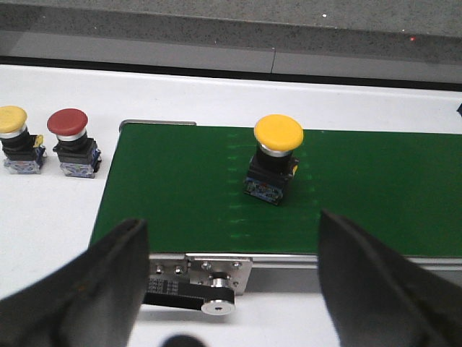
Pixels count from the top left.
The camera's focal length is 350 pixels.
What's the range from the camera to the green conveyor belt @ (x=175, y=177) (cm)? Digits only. 33.0
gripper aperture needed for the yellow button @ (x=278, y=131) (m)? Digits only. 0.038
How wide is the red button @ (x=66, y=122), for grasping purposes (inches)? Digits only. 1.5
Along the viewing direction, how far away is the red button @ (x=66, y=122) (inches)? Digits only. 14.0
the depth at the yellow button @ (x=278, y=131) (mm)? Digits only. 275
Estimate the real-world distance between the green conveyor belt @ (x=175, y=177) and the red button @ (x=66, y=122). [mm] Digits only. 127
